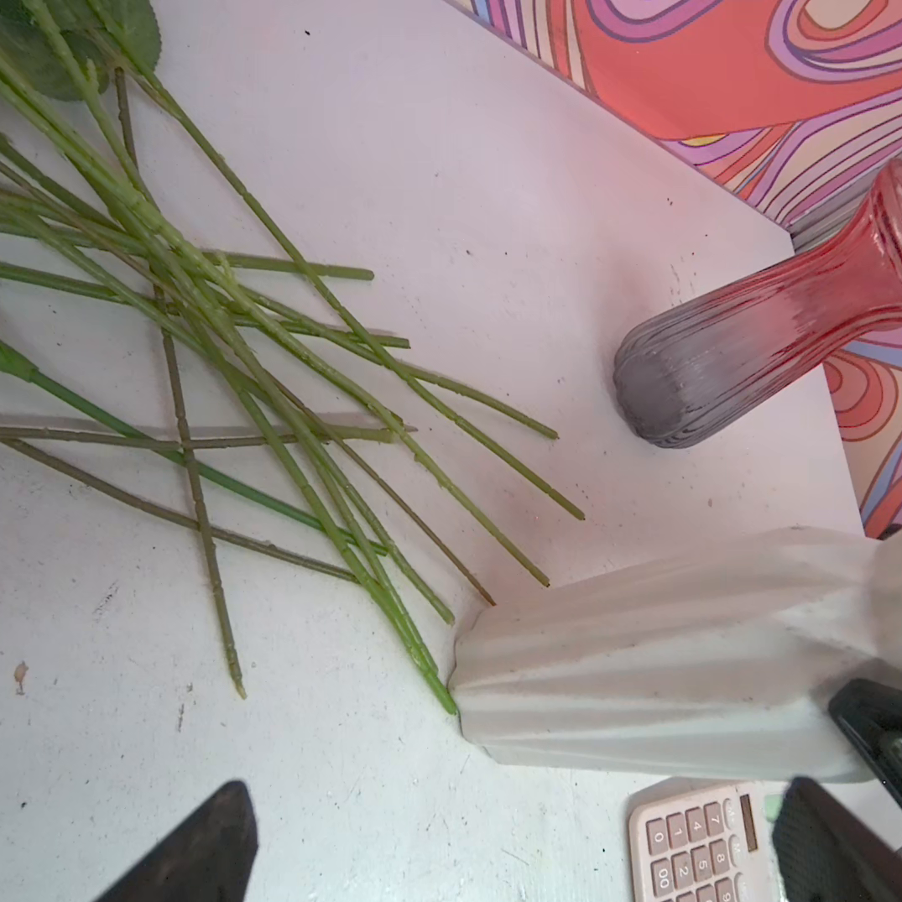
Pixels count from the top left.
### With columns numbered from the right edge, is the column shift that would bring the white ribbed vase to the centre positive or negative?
positive

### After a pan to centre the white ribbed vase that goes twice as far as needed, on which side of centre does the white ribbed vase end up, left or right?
left

